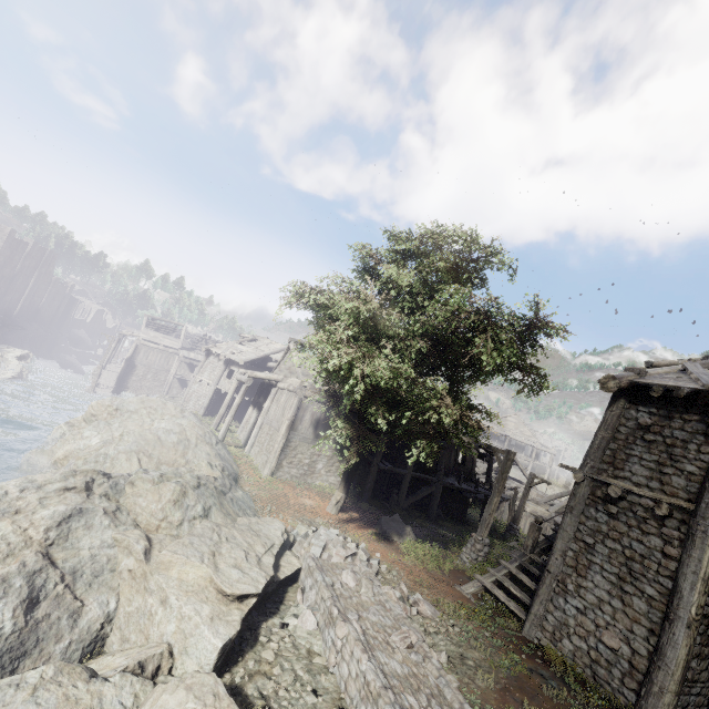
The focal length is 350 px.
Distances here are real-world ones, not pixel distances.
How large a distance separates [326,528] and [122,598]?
7278 millimetres

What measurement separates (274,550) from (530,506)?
2880 cm

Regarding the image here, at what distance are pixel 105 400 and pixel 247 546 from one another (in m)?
14.9

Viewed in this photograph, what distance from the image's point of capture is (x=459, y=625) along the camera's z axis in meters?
9.59

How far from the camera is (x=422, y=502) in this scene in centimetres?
2412

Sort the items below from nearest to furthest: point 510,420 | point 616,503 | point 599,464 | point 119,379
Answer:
point 616,503 → point 599,464 → point 119,379 → point 510,420

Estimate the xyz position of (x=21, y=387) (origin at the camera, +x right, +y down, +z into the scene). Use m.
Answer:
(-26.85, 2.64, 28.59)

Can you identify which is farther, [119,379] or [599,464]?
[119,379]

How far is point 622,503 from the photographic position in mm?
9266

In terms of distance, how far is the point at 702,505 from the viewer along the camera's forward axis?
7.93 metres

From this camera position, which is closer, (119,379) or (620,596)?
(620,596)

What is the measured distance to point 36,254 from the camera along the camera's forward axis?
56.2 meters

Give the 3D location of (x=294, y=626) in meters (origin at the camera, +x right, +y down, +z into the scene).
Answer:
(-1.36, 6.11, 7.96)

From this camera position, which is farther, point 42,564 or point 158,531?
point 158,531

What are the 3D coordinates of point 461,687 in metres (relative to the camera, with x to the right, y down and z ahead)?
(2.23, 6.93, 7.38)

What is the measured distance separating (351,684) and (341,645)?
0.66 m

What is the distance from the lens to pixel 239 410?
36094 millimetres

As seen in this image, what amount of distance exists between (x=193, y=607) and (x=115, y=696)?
158 centimetres

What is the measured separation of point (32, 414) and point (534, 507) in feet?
127

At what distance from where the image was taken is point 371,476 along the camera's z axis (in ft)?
65.6

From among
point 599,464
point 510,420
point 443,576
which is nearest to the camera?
point 599,464

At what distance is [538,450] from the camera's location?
57719mm

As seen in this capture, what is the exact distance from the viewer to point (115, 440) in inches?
590
